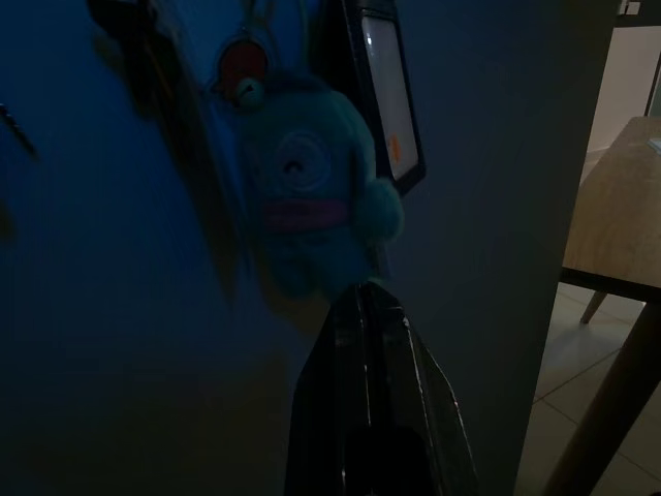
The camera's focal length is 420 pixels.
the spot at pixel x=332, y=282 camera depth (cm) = 17.9
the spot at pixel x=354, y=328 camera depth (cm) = 8.8
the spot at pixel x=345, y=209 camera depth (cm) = 16.9
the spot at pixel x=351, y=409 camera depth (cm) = 7.0
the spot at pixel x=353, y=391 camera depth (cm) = 7.3
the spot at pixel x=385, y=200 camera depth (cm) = 16.5
